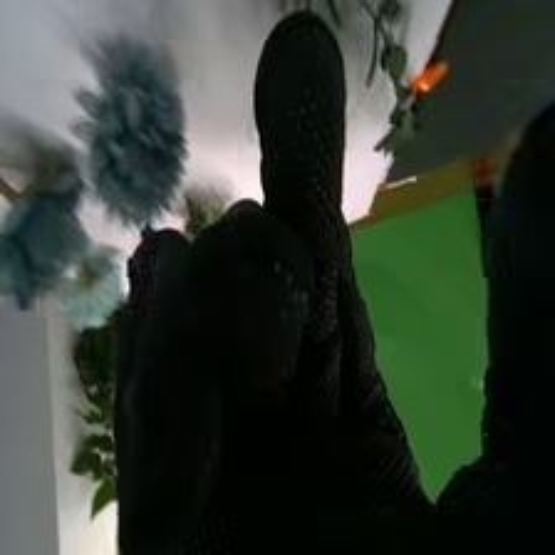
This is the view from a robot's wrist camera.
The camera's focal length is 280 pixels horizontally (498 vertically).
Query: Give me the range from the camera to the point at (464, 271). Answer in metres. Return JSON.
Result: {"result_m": 0.40}
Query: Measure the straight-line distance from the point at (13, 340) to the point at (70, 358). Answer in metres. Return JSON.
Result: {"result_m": 0.40}
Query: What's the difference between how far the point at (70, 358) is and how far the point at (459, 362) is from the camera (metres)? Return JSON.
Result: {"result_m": 2.10}
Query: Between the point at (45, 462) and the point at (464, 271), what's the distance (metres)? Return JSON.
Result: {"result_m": 3.02}
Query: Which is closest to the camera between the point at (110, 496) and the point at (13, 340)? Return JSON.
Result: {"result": "point at (13, 340)"}
